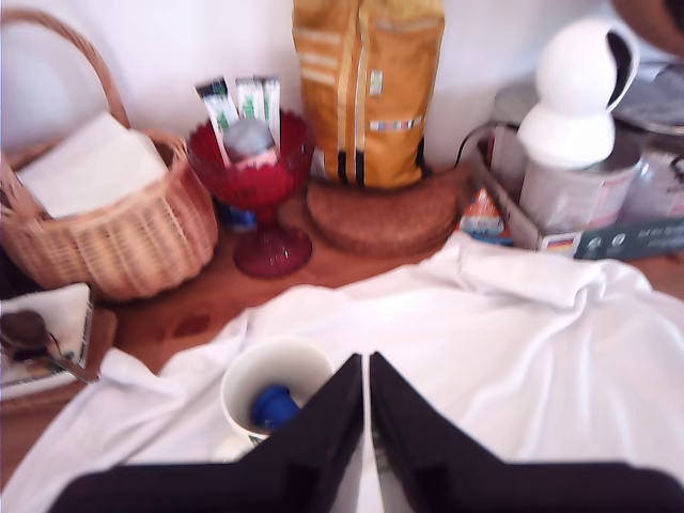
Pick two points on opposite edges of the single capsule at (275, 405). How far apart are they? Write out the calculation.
Physical size ~ 3.3 cm
Edges: (253, 421), (290, 395)
Size in the image = sqrt((290 - 253)**2 + (421 - 395)**2) = 45 px
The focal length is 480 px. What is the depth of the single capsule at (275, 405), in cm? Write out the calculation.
Depth = focal length * physical size / size in the image = 480 * 3.3 / 45 = 35.2 cm
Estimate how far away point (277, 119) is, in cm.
52.8
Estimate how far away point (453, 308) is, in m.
0.498
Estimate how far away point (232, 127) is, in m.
0.497
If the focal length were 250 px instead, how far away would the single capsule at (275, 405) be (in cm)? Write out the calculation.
Depth = focal length * physical size / size in the image = 250 * 3.3 / 45 = 18.3 cm
